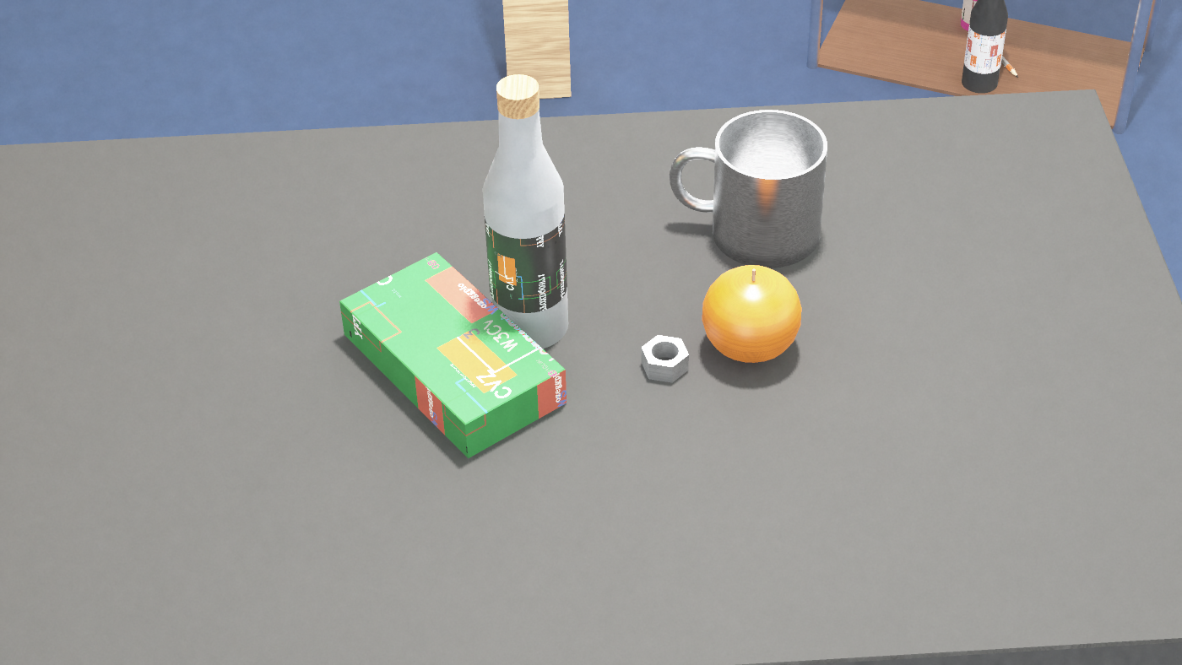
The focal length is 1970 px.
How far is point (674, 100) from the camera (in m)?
3.29
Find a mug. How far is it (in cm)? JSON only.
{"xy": [759, 203], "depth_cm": 155.0}
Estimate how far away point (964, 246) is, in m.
1.61
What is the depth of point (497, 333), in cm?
149.1
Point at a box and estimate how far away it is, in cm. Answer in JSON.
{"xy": [453, 354], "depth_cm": 147.6}
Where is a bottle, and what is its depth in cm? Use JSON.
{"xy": [526, 219], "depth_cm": 143.9}
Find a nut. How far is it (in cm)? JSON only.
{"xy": [666, 350], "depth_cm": 151.7}
